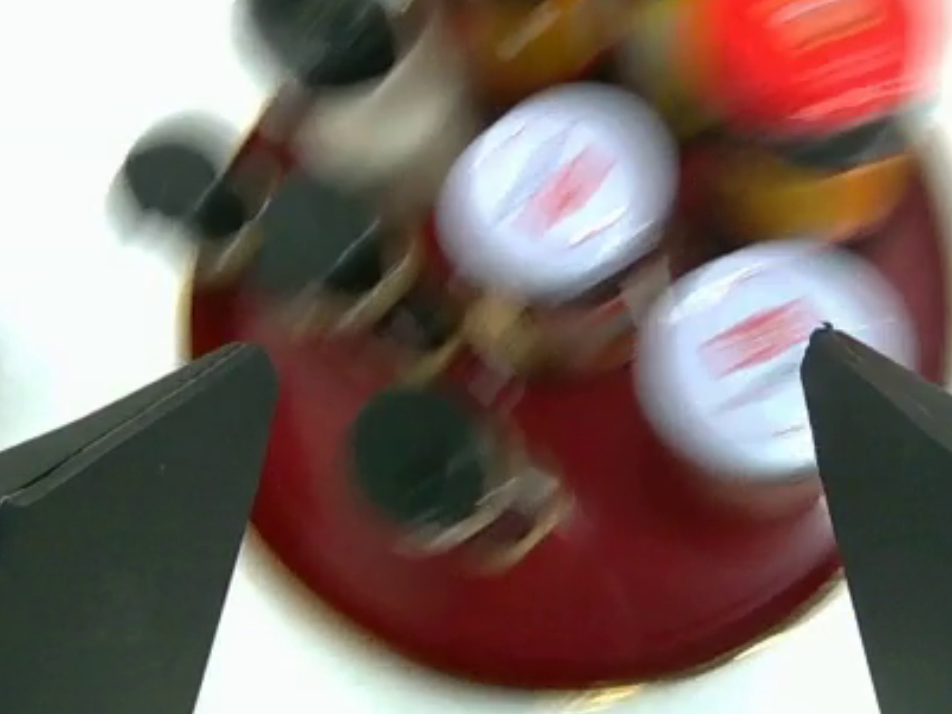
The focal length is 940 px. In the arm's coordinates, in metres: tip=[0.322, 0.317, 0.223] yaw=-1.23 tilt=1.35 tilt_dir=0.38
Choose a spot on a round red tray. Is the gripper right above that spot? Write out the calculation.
Round red tray: pixel (654, 587)
Going straight down, the gripper lands at: (661, 552)
Error right in the image: about -0.004 m
Error up in the image: about -0.011 m
Image right, in the arm's axes = (cos(yaw), sin(yaw)) = (cos(-1.23), sin(-1.23)) = (0.334, -0.942)
Image up, in the arm's axes = (-sin(yaw), cos(yaw)) = (0.942, 0.334)
Move = error right * image right + error up * image up = -0.004 * (0.334, -0.942) + (-0.011) * (0.942, 0.334) = (-0.012, 0.000) m
New position = tip + move = (0.322, 0.317) + (-0.012, 0.000) = (0.310, 0.317) m
Distance to move = sqrt((-0.012)^2 + 0.000^2) = 0.012 m
Lined up (within 0.02 m)? 0.012 < 0.02, so yes
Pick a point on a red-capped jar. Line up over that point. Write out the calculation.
Red-capped jar: pixel (813, 39)
Going straight down, the gripper lands at: (661, 552)
Error right in the image: about 0.059 m
Error up in the image: about 0.102 m
Image right, in the arm's axes = (cos(yaw), sin(yaw)) = (cos(-1.23), sin(-1.23)) = (0.334, -0.942)
Image up, in the arm's axes = (-sin(yaw), cos(yaw)) = (0.942, 0.334)
Move = error right * image right + error up * image up = 0.059 * (0.334, -0.942) + 0.102 * (0.942, 0.334) = (0.116, -0.022) m
New position = tip + move = (0.322, 0.317) + (0.116, -0.022) = (0.438, 0.295) m
Distance to move = sqrt(0.116^2 + (-0.022)^2) = 0.118 m
Already lined up (within 0.02 m)? 0.118 >= 0.02, so no
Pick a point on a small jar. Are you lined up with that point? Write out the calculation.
Small jar: pixel (722, 338)
Going straight down, the gripper lands at: (661, 552)
Error right in the image: about 0.029 m
Error up in the image: about 0.039 m
Image right, in the arm's axes = (cos(yaw), sin(yaw)) = (cos(-1.23), sin(-1.23)) = (0.334, -0.942)
Image up, in the arm's axes = (-sin(yaw), cos(yaw)) = (0.942, 0.334)
Move = error right * image right + error up * image up = 0.029 * (0.334, -0.942) + 0.039 * (0.942, 0.334) = (0.046, -0.014) m
New position = tip + move = (0.322, 0.317) + (0.046, -0.014) = (0.368, 0.303) m
Distance to move = sqrt(0.046^2 + (-0.014)^2) = 0.048 m
Lined up (within 0.02 m)? 0.048 >= 0.02, so no
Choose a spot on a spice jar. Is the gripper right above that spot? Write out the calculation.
Spice jar: pixel (554, 207)
Going straight down, the gripper lands at: (661, 552)
Error right in the image: about -0.017 m
Error up in the image: about 0.084 m
Image right, in the arm's axes = (cos(yaw), sin(yaw)) = (cos(-1.23), sin(-1.23)) = (0.334, -0.942)
Image up, in the arm's axes = (-sin(yaw), cos(yaw)) = (0.942, 0.334)
Move = error right * image right + error up * image up = -0.017 * (0.334, -0.942) + 0.084 * (0.942, 0.334) = (0.073, 0.044) m
New position = tip + move = (0.322, 0.317) + (0.073, 0.044) = (0.395, 0.361) m
Distance to move = sqrt(0.073^2 + 0.044^2) = 0.085 m
Lined up (within 0.02 m)? 0.085 >= 0.02, so no
